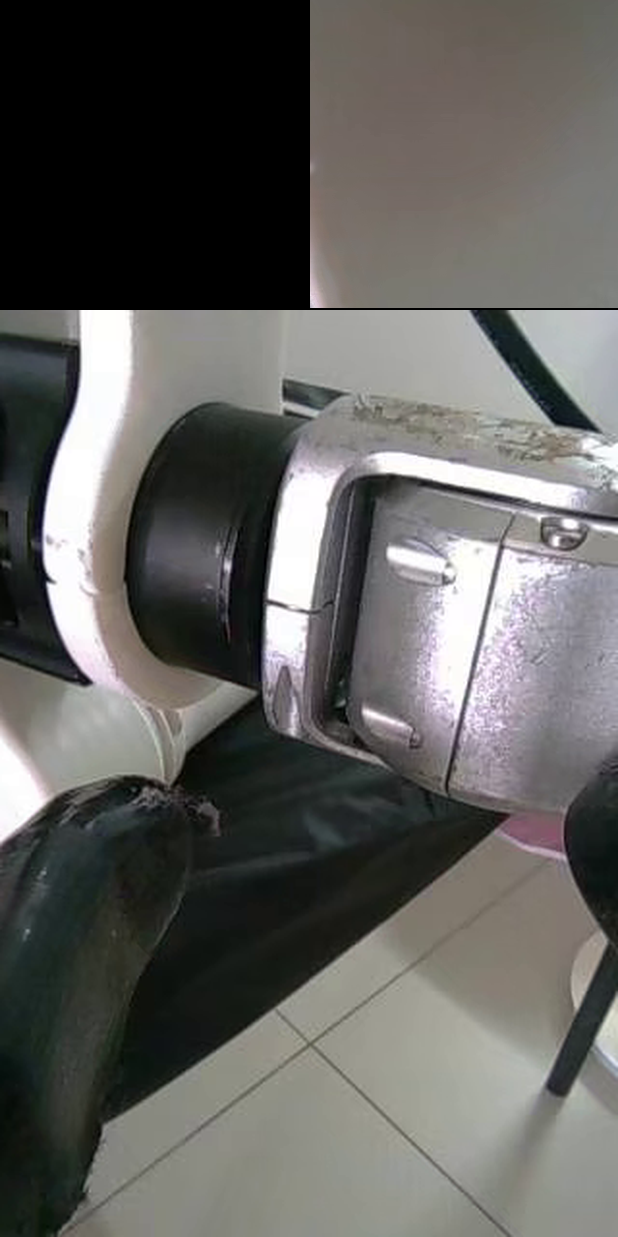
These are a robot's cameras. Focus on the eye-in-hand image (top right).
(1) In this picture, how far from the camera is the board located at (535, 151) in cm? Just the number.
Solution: 3.3
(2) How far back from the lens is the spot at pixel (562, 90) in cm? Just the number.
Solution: 3.1
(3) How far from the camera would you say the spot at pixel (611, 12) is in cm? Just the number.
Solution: 2.9
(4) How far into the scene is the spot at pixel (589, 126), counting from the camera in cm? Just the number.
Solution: 3.2
